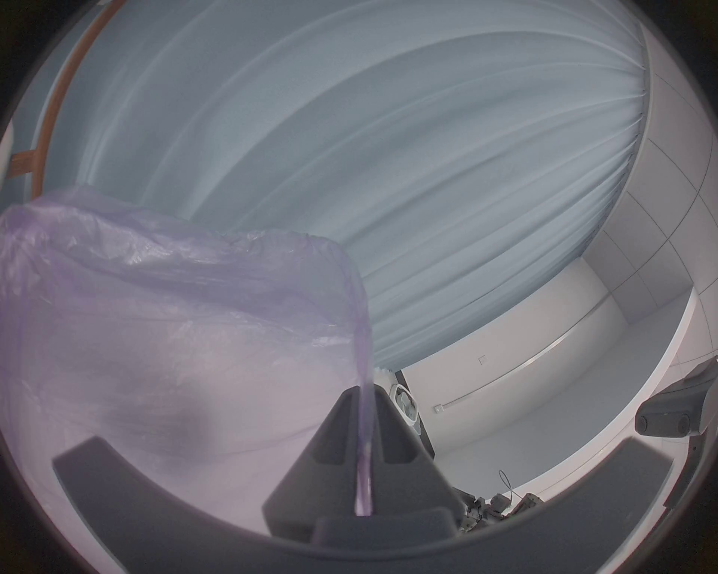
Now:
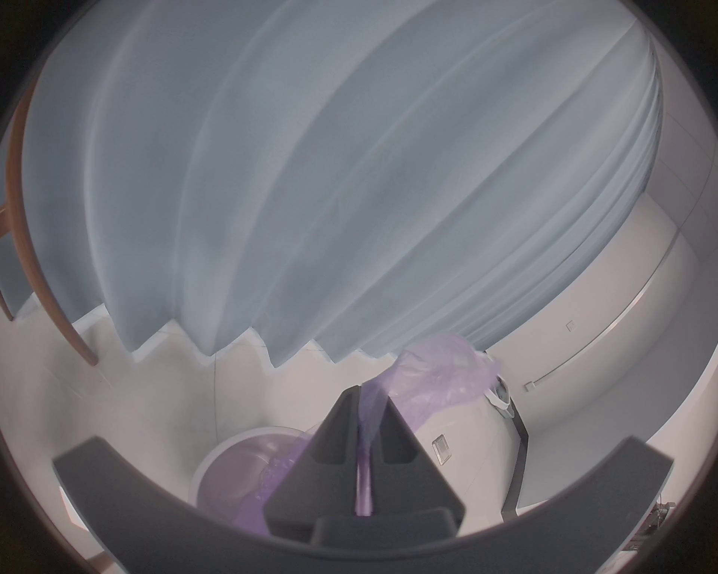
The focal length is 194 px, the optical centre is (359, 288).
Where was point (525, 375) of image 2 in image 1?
[435, 398]
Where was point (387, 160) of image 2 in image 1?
[295, 192]
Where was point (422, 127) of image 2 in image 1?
[324, 173]
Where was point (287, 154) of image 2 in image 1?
[216, 183]
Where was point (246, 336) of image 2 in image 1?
[169, 305]
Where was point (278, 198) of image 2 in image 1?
[208, 207]
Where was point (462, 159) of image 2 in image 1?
[340, 203]
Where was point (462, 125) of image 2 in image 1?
[350, 177]
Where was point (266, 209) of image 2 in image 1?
[198, 212]
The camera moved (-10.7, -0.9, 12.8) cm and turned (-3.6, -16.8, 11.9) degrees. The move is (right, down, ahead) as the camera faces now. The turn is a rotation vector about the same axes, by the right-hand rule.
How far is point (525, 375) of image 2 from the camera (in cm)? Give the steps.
In image 1: (435, 398)
Lens distortion: too large to triangulate
Depth ≈ 141.4 cm
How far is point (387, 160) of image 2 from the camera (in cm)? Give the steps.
In image 1: (295, 192)
Lens distortion: too large to triangulate
Depth ≈ 26.2 cm
